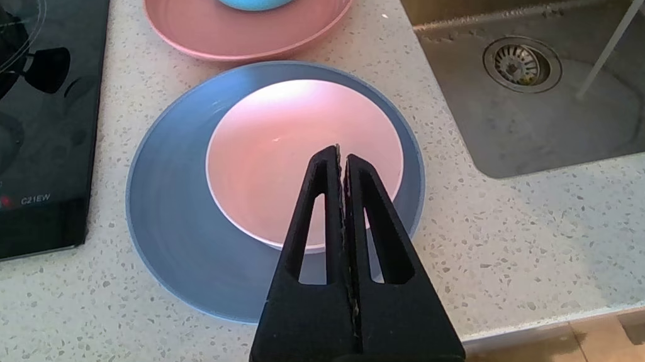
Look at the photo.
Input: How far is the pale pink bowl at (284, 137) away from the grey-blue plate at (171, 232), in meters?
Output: 0.101
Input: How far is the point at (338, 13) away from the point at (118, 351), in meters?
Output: 0.314
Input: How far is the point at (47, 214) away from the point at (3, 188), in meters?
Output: 0.046
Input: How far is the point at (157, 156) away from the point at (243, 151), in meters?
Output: 0.064
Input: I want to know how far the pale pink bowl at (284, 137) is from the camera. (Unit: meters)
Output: 0.291
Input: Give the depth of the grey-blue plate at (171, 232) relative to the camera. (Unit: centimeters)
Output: 26.2
